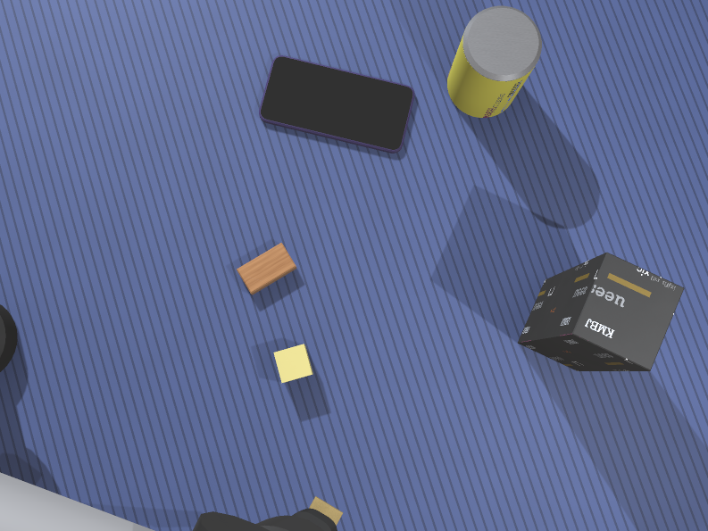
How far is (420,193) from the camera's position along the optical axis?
0.787 m

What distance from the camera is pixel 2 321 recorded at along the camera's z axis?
0.728 meters

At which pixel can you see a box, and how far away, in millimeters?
(602, 316), 589 millimeters

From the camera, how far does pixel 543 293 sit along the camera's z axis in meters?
0.755

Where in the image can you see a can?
[493, 61]

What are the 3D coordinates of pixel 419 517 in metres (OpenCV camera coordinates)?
(0.064, 0.248, 0.741)

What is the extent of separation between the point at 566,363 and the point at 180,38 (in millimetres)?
526

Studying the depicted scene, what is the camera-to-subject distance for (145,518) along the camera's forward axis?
73.5 cm

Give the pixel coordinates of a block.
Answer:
(266, 269)

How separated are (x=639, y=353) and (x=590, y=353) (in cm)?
5.3

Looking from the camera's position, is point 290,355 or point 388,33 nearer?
point 290,355

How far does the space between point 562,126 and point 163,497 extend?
0.559 meters

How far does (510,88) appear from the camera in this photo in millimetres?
719

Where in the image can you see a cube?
(293,363)

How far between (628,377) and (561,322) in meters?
0.179

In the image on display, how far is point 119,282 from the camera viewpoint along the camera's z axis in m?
0.767

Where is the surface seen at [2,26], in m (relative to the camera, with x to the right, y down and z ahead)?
(-0.376, -0.256, 0.803)

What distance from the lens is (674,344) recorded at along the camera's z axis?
0.770m

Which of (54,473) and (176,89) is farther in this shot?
(176,89)

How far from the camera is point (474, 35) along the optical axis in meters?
0.696
